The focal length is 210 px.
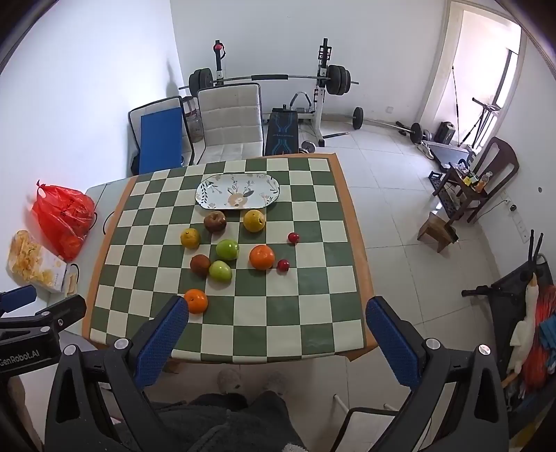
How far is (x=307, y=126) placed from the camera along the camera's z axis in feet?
7.534

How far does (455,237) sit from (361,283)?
134.5 cm

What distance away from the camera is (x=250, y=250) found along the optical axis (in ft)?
1.949

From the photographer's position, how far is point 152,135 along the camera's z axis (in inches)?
42.94

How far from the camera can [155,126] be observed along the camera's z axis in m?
1.076

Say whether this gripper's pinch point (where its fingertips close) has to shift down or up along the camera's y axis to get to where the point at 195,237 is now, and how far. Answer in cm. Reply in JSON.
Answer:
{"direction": "up", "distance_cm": 3.3}

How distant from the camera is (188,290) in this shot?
495mm

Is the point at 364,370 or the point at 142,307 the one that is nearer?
the point at 142,307

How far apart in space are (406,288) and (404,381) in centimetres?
149.4

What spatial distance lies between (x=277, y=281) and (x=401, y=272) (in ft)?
3.905

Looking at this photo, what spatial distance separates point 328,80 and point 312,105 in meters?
0.481

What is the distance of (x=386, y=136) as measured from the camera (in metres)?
2.267

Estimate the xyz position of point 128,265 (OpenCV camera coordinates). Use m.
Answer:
(-0.472, 0.092, 0.562)

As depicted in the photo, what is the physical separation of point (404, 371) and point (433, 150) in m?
3.048

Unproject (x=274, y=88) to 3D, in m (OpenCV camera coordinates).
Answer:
(-0.027, -1.627, 1.960)

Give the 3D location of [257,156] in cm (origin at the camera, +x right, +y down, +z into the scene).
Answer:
(-11.8, -50.2, 128.1)

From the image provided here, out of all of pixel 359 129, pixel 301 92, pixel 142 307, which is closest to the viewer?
pixel 142 307

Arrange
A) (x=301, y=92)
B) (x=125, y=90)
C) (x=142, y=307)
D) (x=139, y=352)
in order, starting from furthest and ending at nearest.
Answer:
(x=301, y=92)
(x=125, y=90)
(x=142, y=307)
(x=139, y=352)

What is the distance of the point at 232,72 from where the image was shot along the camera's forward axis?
175.9 centimetres

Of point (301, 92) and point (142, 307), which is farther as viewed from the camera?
point (301, 92)

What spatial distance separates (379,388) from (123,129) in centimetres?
226.9

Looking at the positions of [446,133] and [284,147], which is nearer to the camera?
[284,147]

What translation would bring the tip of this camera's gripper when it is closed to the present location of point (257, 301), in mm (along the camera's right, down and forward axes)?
(-48, 126, 389)

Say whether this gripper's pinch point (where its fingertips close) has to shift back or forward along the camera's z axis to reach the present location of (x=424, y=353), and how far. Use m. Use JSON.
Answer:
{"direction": "back", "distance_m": 0.067}

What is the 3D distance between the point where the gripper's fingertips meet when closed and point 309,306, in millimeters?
414

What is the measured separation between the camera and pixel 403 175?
186.9 cm

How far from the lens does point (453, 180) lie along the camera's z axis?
162.6 centimetres
